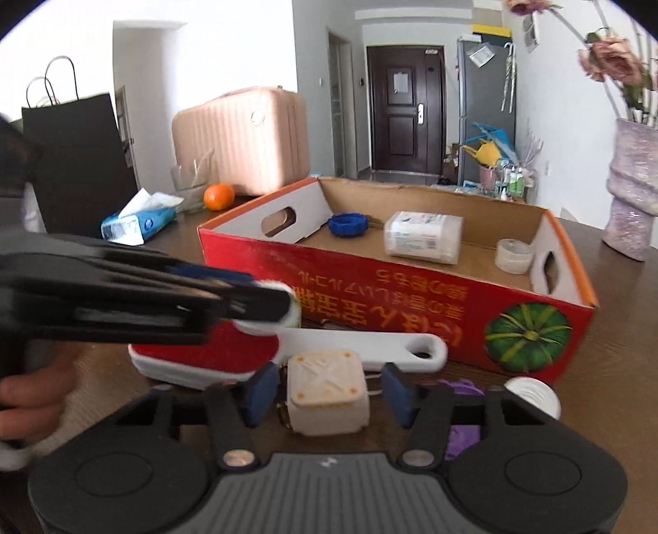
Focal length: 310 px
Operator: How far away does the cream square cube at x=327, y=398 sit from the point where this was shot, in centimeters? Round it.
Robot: approximately 13 centimeters
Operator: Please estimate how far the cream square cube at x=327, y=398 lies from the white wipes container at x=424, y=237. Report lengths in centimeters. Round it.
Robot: approximately 23 centimeters
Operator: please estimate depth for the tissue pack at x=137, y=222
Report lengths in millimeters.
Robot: approximately 433 millimeters
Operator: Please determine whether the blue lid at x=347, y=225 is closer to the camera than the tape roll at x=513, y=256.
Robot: no
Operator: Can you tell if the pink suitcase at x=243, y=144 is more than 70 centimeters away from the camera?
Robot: no
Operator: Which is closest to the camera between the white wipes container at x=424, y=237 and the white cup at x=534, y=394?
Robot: the white cup
